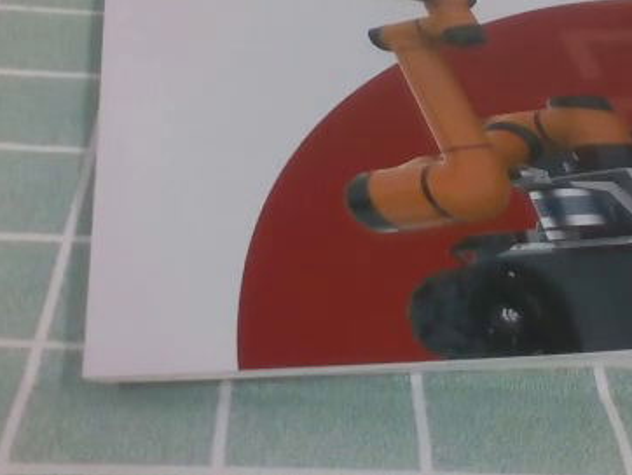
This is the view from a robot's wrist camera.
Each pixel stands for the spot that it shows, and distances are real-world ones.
Work out how far the point at (583,20) is from the point at (556,248). No need to be exact.
Answer:
Around 13 cm, point to point.
Point to the robot brochure.
Answer:
(374,103)
